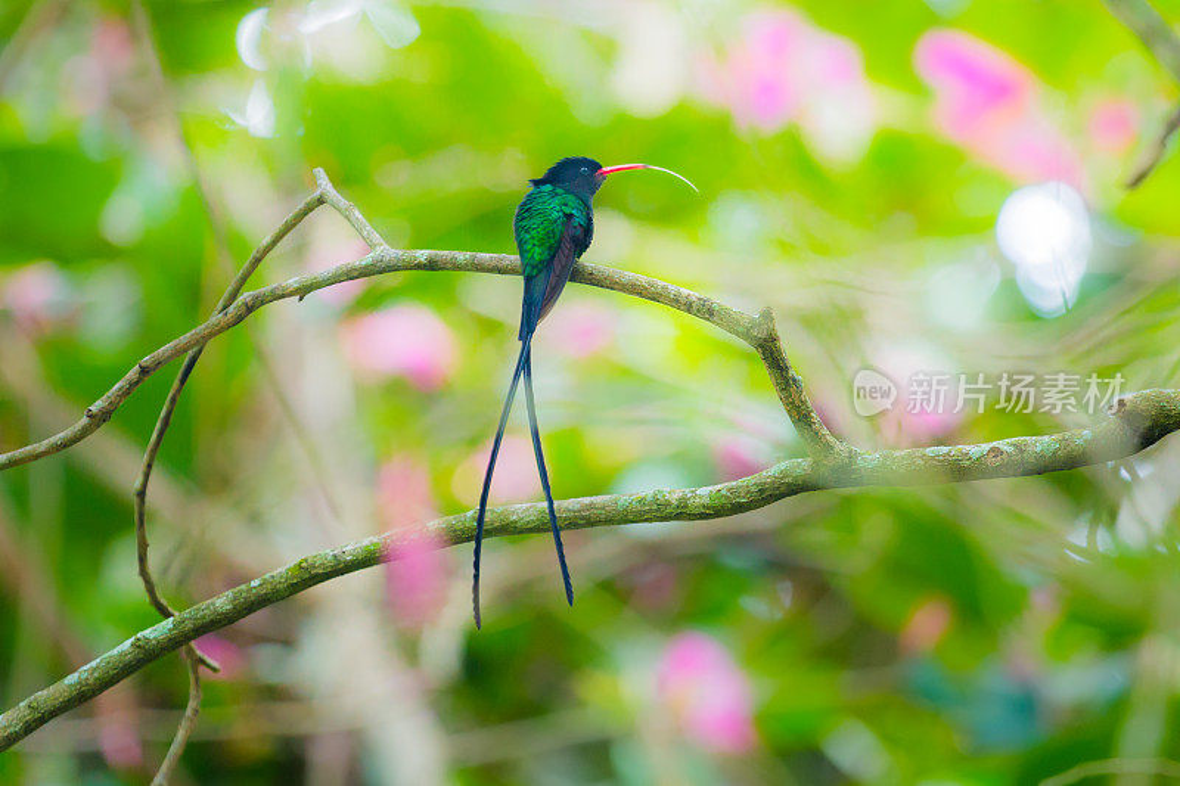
What size is the hummingbird located at [547, 276] along its longest edge in millimeters? Reply in plain English.
From one end to the other, the hummingbird located at [547, 276] is roughly 228 mm.

Tell me how far into the scene the hummingbird located at [547, 276] sits, measured from the camera. [millimeters] Reply in plain English.
The z-distance from the camera to the hummingbird located at [547, 276] is 736 mm.

